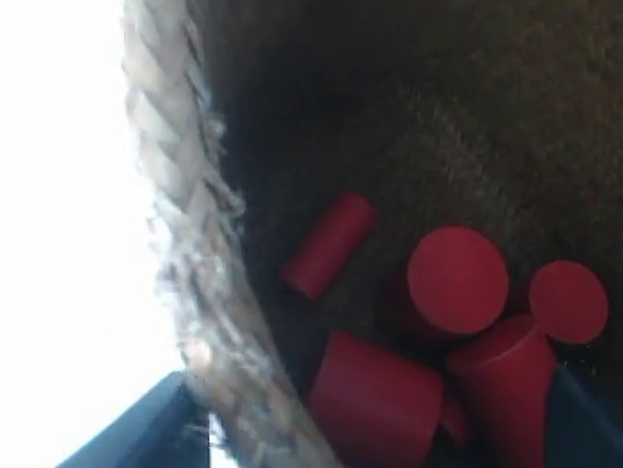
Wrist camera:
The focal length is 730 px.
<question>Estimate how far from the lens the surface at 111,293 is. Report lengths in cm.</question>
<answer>36.5</answer>
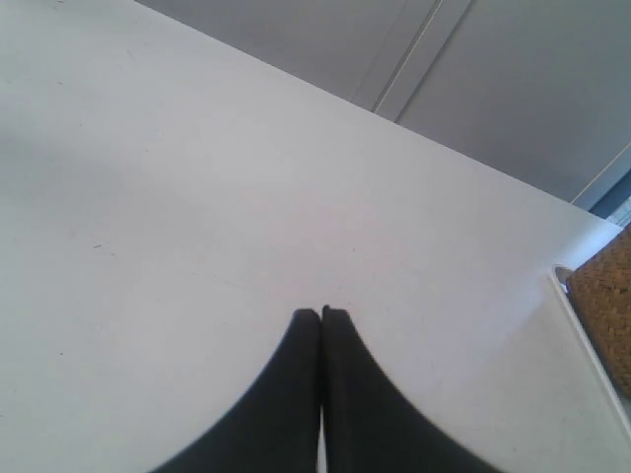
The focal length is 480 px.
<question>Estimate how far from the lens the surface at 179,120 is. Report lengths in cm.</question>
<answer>47.5</answer>
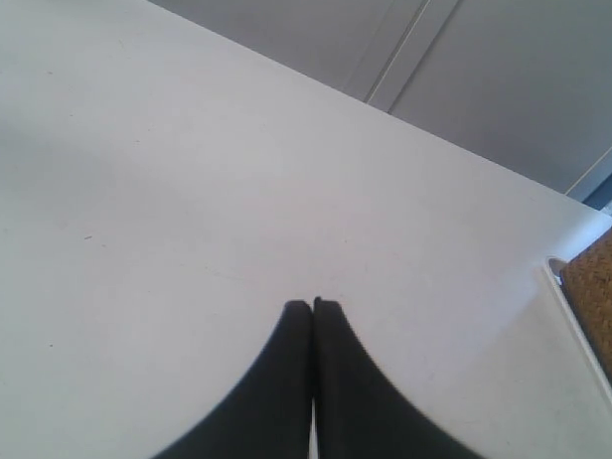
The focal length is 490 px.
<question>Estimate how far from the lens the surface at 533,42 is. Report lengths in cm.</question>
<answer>96.9</answer>
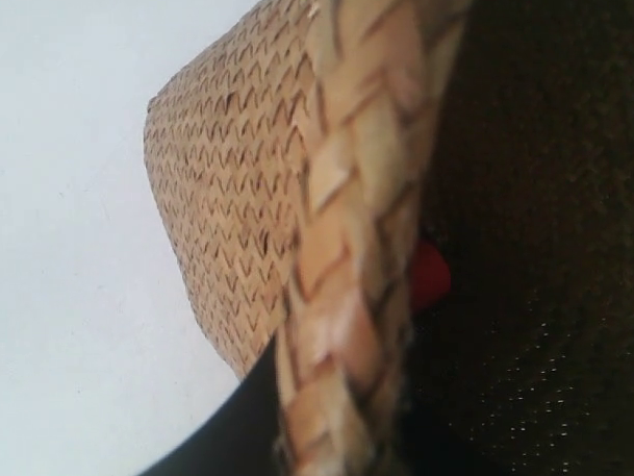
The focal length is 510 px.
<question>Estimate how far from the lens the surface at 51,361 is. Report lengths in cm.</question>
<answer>33.0</answer>
